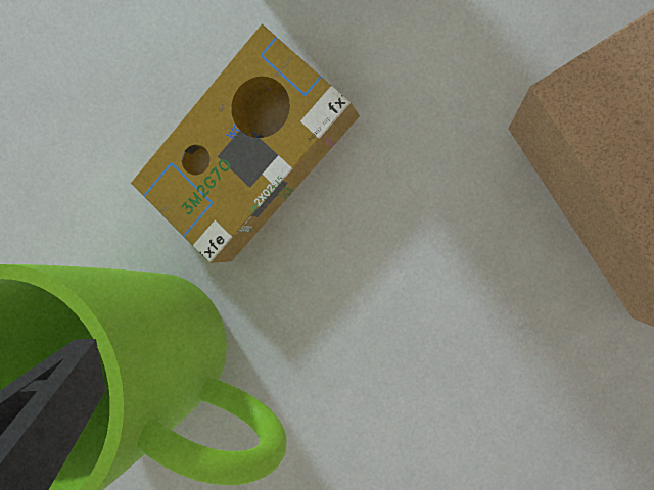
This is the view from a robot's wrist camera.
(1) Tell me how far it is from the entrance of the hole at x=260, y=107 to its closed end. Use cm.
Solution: 1.9 cm.
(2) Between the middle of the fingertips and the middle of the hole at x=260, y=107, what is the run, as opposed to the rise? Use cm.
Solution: 9.6 cm.
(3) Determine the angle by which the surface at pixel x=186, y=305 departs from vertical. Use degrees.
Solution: 5 degrees.
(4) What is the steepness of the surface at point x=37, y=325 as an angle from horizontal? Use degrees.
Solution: 85 degrees.
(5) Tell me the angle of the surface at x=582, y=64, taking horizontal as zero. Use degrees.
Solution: 0 degrees.
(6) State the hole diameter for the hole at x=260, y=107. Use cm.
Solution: 2.4 cm.
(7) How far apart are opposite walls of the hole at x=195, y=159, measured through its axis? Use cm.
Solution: 1.2 cm.
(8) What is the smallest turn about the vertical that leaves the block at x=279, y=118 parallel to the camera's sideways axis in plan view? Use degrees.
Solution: 47 degrees.
